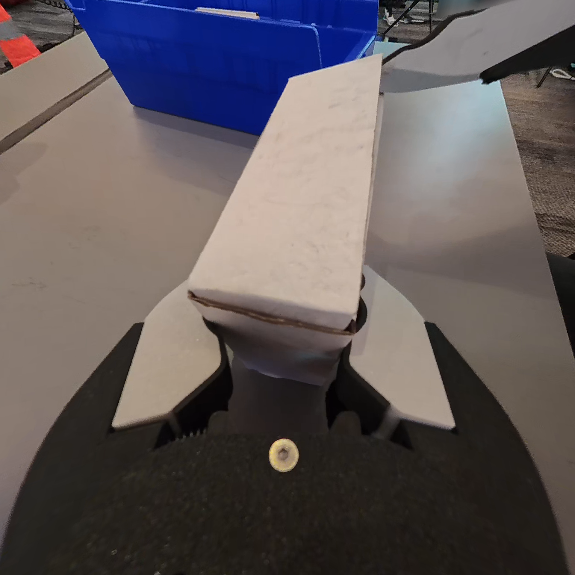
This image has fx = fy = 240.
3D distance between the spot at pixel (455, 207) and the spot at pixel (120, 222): 32.2 centimetres
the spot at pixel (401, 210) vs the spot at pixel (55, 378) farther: The spot at pixel (401, 210)
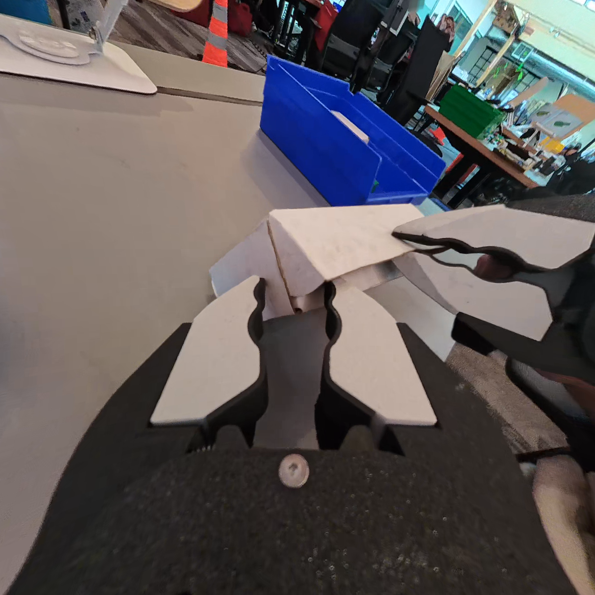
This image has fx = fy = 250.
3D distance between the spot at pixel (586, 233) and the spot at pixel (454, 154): 519.6 centimetres
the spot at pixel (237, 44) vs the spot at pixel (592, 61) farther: The spot at pixel (592, 61)
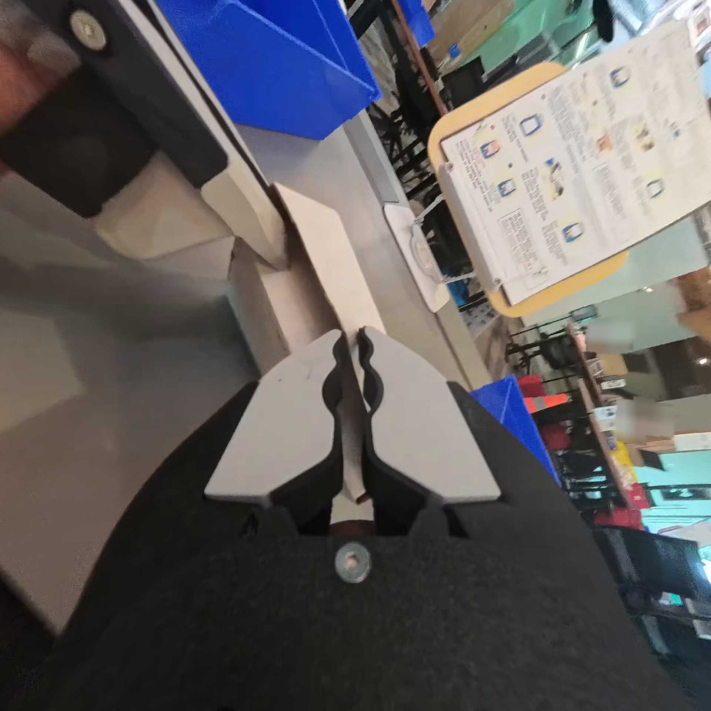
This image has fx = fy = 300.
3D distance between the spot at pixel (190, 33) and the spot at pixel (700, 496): 662.8 centimetres
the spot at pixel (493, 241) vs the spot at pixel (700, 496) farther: The spot at pixel (700, 496)
